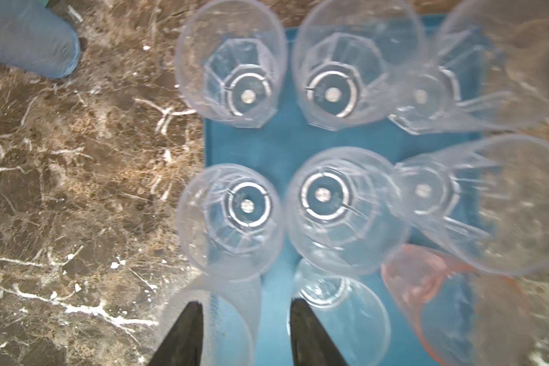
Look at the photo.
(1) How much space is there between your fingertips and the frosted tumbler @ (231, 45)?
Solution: 8.1 inches.
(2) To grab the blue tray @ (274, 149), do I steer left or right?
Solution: Right.
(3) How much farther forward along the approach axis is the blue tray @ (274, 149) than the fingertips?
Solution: 7.2 inches.
